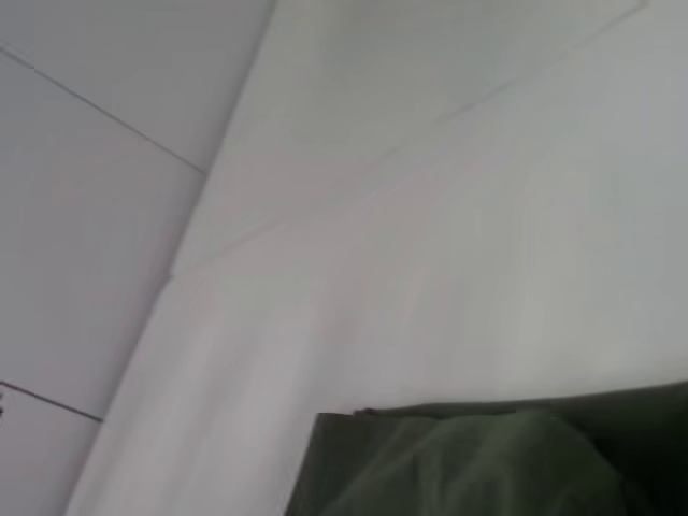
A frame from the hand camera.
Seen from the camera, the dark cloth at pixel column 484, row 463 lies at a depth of 0.22 m.
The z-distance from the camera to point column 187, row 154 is 1.00 m.
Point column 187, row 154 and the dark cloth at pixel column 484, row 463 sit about 0.87 m from each other.
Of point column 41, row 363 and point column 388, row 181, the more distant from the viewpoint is point column 41, row 363.
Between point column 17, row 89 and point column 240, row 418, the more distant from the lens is point column 17, row 89.
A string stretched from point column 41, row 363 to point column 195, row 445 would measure 0.35 m.
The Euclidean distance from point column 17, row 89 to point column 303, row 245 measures 0.55 m.
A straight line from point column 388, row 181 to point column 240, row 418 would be 0.22 m long.
